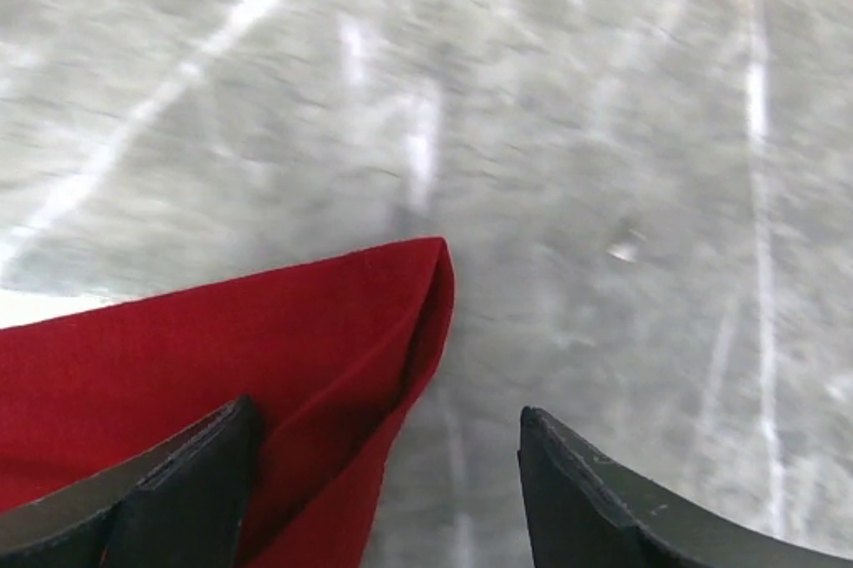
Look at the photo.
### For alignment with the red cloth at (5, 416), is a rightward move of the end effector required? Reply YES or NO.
NO.

